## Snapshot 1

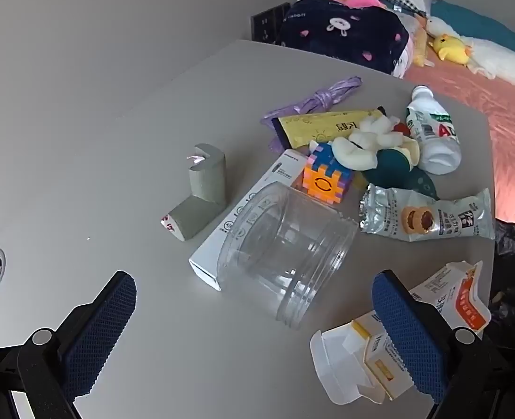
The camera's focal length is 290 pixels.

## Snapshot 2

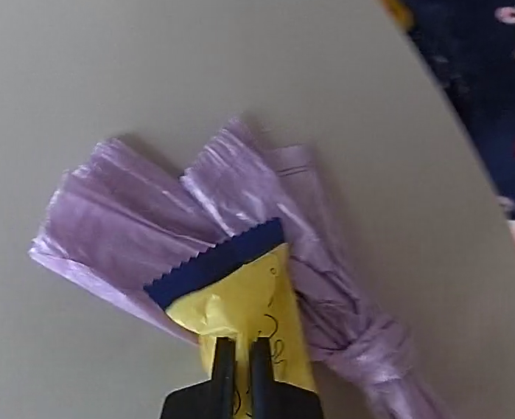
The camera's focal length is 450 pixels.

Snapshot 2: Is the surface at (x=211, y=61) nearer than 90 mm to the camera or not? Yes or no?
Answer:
no
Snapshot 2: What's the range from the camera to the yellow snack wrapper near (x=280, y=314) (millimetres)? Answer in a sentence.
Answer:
Seen from the camera, the yellow snack wrapper near (x=280, y=314) lies at a depth of 126 mm.
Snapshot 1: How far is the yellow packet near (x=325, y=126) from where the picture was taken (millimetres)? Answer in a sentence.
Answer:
The z-distance from the camera to the yellow packet near (x=325, y=126) is 305 mm.
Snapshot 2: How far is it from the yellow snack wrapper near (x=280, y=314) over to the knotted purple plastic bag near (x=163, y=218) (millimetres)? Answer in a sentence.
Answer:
A straight line from the yellow snack wrapper near (x=280, y=314) to the knotted purple plastic bag near (x=163, y=218) would be 48 mm long.
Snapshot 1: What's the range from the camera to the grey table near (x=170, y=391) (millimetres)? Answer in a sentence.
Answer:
Relative to the camera, the grey table near (x=170, y=391) sits at a depth of 175 mm.
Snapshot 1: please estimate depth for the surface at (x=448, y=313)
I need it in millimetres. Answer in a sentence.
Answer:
The camera's distance to the surface at (x=448, y=313) comes out to 183 mm.
